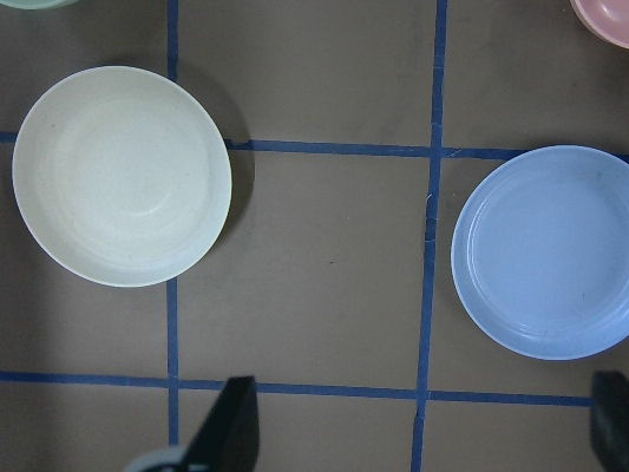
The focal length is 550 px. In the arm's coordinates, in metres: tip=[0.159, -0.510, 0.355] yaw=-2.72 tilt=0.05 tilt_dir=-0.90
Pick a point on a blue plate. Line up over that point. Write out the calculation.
Blue plate: pixel (562, 244)
Going straight down, the gripper lands at: (399, 225)
Gap right in the picture ~ 0.155 m
Gap up in the picture ~ -0.021 m
Picture right, in the arm's axes = (cos(yaw), sin(yaw)) = (cos(-2.72), sin(-2.72)) = (-0.912, -0.409)
Picture up, in the arm's axes = (-sin(yaw), cos(yaw)) = (0.409, -0.912)
Move = gap right * picture right + gap up * picture up = 0.155 * (-0.912, -0.409) + (-0.021) * (0.409, -0.912) = (-0.150, -0.044) m
New position = tip + move = (0.159, -0.510) + (-0.150, -0.044) = (0.009, -0.554) m
Length of the move = sqrt((-0.150)**2 + (-0.044)**2) = 0.156 m
Lined up before moving (within 0.02 m)? 0.156 >= 0.02, so no
